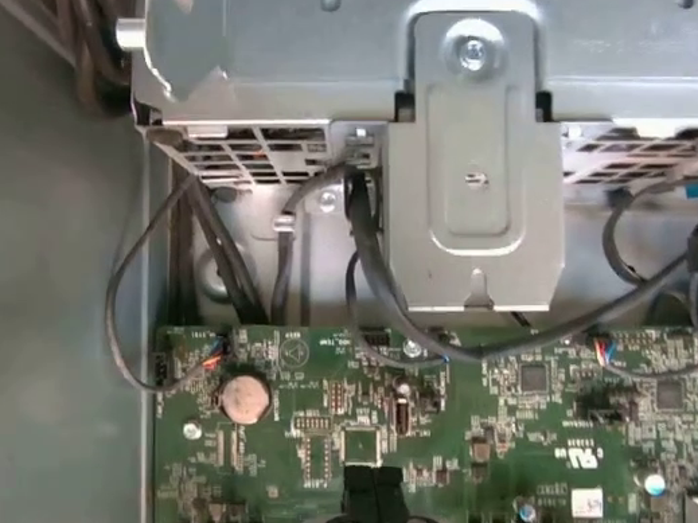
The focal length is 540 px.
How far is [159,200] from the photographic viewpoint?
8.88 inches

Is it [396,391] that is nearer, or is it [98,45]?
[98,45]

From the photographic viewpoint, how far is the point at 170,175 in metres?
0.228

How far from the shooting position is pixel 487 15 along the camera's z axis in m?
0.151

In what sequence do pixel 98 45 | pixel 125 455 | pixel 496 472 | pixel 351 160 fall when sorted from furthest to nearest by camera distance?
pixel 496 472 → pixel 125 455 → pixel 351 160 → pixel 98 45

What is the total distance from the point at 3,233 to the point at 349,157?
105 mm

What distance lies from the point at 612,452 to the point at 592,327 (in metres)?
0.056

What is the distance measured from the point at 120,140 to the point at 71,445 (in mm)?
110

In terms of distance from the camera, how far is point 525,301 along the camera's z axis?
0.148 m

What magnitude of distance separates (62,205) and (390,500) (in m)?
0.127

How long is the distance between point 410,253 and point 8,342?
0.351 feet

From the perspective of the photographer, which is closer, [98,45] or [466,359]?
[98,45]

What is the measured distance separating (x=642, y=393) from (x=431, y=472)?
0.096m

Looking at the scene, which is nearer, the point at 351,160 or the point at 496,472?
the point at 351,160

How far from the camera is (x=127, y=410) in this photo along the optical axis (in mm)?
204

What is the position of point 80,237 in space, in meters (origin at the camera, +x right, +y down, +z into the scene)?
(-0.087, -0.008, 0.170)

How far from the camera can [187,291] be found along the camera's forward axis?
243mm

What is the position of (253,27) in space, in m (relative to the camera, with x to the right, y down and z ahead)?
(-0.027, -0.066, 0.151)

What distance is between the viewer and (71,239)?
16.5 cm

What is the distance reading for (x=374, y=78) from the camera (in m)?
0.152

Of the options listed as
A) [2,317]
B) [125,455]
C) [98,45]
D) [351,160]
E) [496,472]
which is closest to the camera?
[2,317]

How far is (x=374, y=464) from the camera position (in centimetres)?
22.5

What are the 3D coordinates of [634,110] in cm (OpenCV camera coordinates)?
(8.1, -4.3, 15.4)
